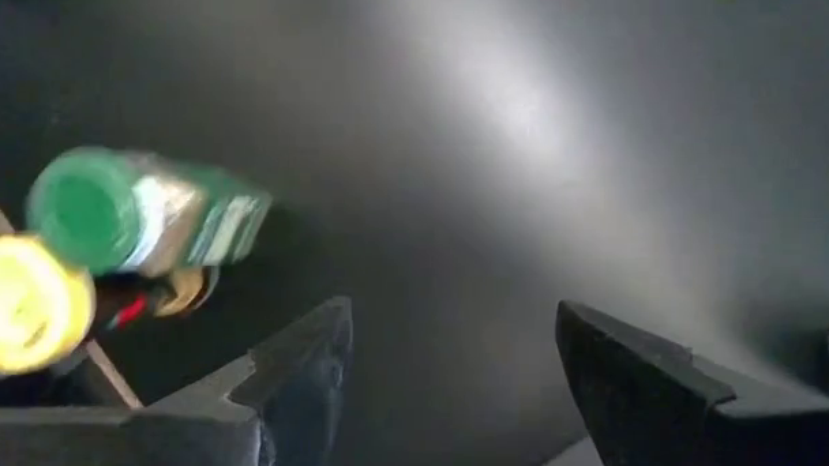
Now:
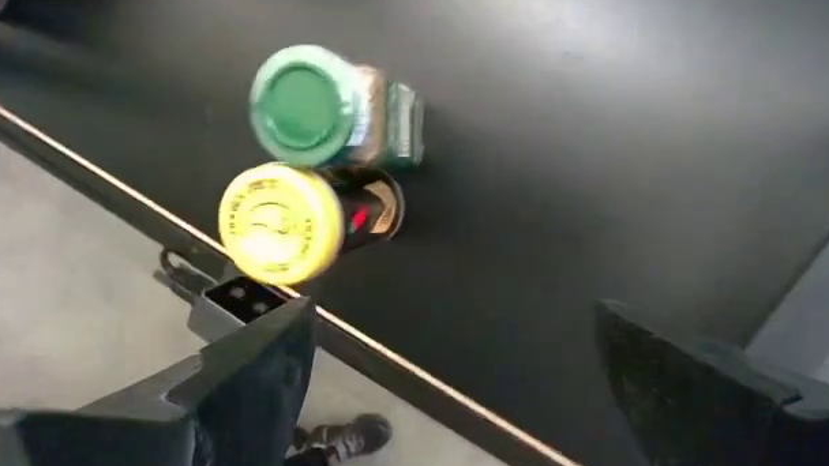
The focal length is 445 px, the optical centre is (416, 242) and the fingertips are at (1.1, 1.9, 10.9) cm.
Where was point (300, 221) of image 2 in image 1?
[41, 309]
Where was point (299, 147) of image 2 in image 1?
[78, 245]
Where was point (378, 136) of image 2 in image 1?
[172, 253]
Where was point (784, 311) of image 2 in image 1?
out of view
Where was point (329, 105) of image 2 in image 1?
[111, 224]
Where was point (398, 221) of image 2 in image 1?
[201, 300]
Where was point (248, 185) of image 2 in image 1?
out of view
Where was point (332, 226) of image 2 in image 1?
[78, 320]
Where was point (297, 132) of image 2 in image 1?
[73, 231]
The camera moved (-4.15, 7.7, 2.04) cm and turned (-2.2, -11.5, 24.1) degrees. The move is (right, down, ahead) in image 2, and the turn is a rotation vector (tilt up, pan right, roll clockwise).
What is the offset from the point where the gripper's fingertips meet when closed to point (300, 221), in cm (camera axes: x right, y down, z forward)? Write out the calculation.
Match in image 1: (41, 309)
Lens distortion: small
With the camera's turn undone = (41, 309) rotated by (2.2, 11.5, -24.1) degrees = (220, 396)
Disparity in y = 396 − 221 = 175 px
Pixels from centre = 396 − 242 = 154 px
Depth = (focal length × move down − pixels from centre × move ahead) ÷ disparity = (445 × 7.7 − 154 × 2.04) ÷ 175 = (3426.5 − 314.16) ÷ 175 = 3112.34 ÷ 175 = 17.8 cm
Right of the camera = (x − centre x) × depth ÷ focal length = (300 − 416) × 17.8 ÷ 445 = -4.6 cm
Down from the camera = (y − centre y) × depth ÷ focal length = (221 − 242) × 17.8 ÷ 445 = -0.8 cm
From the fingertips = (right, down, depth) − fingertips = (-4.6, -0.8, 17.8) − (1.1, 1.9, 10.9) = (-5.7, -2.7, 6.9) cm
Between the fingers? no
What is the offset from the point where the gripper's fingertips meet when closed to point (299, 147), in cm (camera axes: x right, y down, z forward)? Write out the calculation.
Match in image 1: (78, 245)
Lens distortion: small
With the camera's turn undone = (78, 245) rotated by (2.2, 11.5, -24.1) degrees = (223, 333)
Disparity in y = 333 − 147 = 186 px
Pixels from centre = 333 − 242 = 91 px
Depth = (focal length × move down − pixels from centre × move ahead) ÷ disparity = (445 × 7.7 − 91 × 2.04) ÷ 186 = (3426.5 − 185.64) ÷ 186 = 3240.86 ÷ 186 = 17.4 cm
Right of the camera = (x − centre x) × depth ÷ focal length = (299 − 416) × 17.4 ÷ 445 = -4.6 cm
Down from the camera = (y − centre y) × depth ÷ focal length = (147 − 242) × 17.4 ÷ 445 = -3.7 cm
From the fingertips = (right, down, depth) − fingertips = (-4.6, -3.7, 17.4) − (1.1, 1.9, 10.9) = (-5.7, -5.6, 6.5) cm
Between the fingers? no
